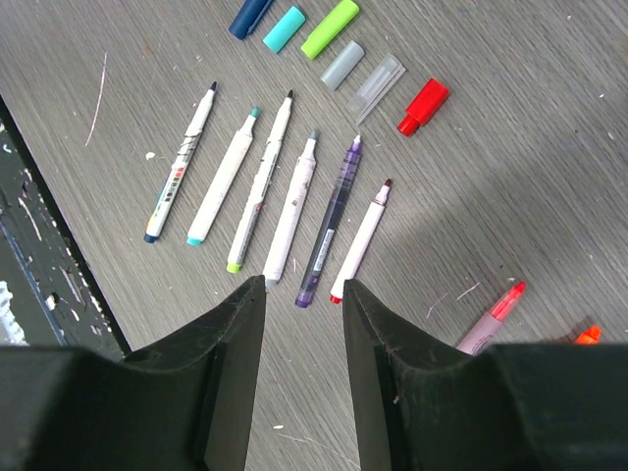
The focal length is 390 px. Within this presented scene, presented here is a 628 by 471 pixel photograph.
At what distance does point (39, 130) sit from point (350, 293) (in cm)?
37.1

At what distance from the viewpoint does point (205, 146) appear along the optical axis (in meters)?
0.291

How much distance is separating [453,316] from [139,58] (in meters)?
0.305

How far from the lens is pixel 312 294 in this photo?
269 mm

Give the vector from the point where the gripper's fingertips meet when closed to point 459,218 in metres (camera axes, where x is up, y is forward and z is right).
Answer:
(0.031, 0.082, 0.093)

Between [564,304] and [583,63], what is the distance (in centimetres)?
13.1

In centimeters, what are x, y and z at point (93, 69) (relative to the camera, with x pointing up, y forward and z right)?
(14.6, 32.5, -18.3)

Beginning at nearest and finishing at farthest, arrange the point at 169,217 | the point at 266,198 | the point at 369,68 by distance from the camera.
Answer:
the point at 369,68
the point at 266,198
the point at 169,217

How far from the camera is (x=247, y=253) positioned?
0.935 feet

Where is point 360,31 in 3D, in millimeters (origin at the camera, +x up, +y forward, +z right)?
(132, 243, 33)

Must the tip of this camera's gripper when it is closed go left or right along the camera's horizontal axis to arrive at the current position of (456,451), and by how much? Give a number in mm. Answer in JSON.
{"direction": "right", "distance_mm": 20}

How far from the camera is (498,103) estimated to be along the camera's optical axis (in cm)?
21.9

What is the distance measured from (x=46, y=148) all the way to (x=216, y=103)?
0.189m

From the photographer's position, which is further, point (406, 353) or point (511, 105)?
point (511, 105)

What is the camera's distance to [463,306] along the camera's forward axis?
0.768 feet

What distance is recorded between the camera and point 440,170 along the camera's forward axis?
0.233 meters

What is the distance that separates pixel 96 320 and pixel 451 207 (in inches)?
12.44

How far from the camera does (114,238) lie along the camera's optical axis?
0.332 metres

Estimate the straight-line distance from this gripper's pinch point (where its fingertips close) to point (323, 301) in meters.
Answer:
0.121

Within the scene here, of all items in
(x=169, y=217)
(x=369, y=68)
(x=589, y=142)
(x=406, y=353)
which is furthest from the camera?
(x=169, y=217)

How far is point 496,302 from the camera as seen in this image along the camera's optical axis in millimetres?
227

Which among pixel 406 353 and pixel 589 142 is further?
pixel 589 142

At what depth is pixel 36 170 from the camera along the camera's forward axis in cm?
36.1

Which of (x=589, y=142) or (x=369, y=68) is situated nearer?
(x=589, y=142)

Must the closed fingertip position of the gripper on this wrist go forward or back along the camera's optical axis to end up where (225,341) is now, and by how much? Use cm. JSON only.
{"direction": "back", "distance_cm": 6.5}

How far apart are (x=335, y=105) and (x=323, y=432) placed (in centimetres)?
22.7

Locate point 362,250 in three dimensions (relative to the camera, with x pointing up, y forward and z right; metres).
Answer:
(-0.007, 0.248, 0.035)
